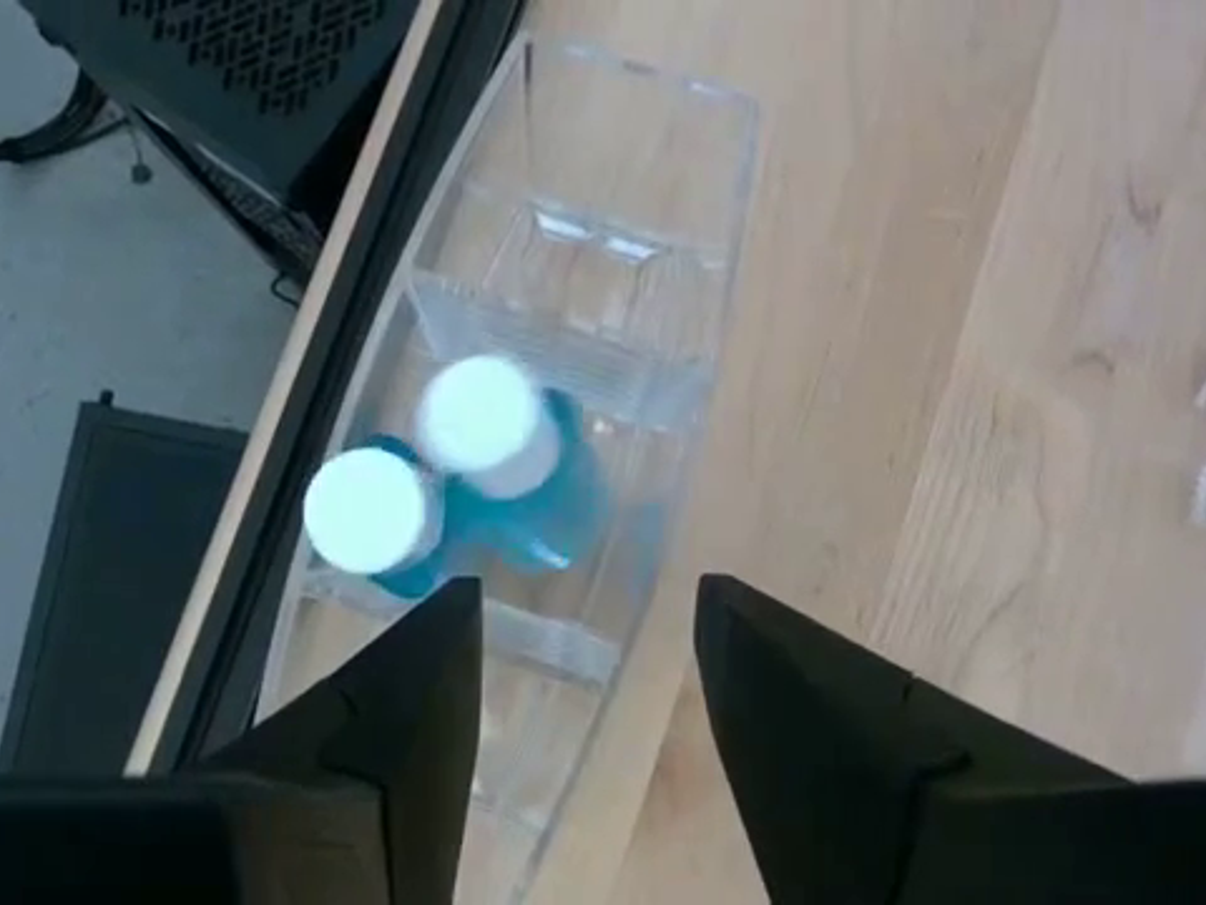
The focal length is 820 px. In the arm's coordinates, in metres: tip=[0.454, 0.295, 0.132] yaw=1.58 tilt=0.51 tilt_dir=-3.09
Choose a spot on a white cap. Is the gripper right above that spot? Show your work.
White cap: pixel (508, 453)
Spot straight below the gripper: (558, 597)
Offset right in the image ~ -0.012 m
Offset up in the image ~ 0.026 m
Image right, in the arm's axes = (cos(yaw), sin(yaw)) = (cos(1.58), sin(1.58)) = (-0.009, 1.000)
Image up, in the arm's axes = (-sin(yaw), cos(yaw)) = (-1.000, -0.009)
Move = offset right * image right + offset up * image up = -0.012 * (-0.009, 1.000) + 0.026 * (-1.000, -0.009) = (-0.026, -0.012) m
Goal = tip + move = (0.454, 0.295) + (-0.026, -0.012) = (0.428, 0.283) m
Distance to move = sqrt((-0.026)**2 + (-0.012)**2) = 0.029 m
Lined up (within 0.02 m)? 0.029 >= 0.02, so no
